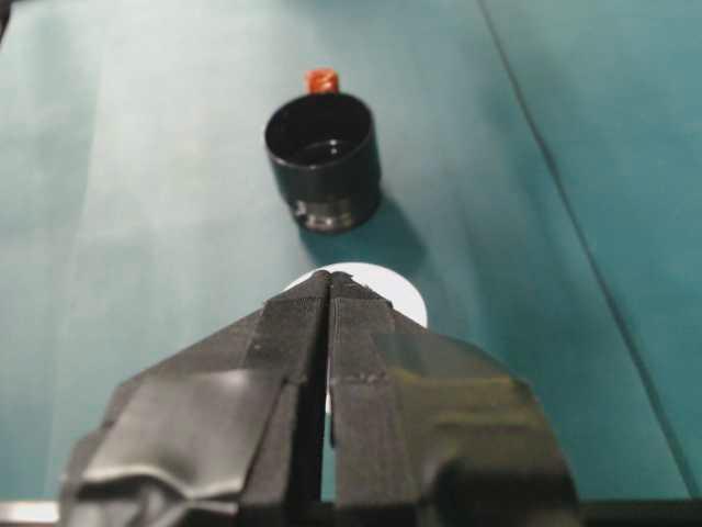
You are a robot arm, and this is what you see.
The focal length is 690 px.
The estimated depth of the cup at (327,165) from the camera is 39cm.
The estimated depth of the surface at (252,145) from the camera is 53cm.
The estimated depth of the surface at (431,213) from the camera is 46cm.
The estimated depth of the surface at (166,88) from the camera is 59cm.
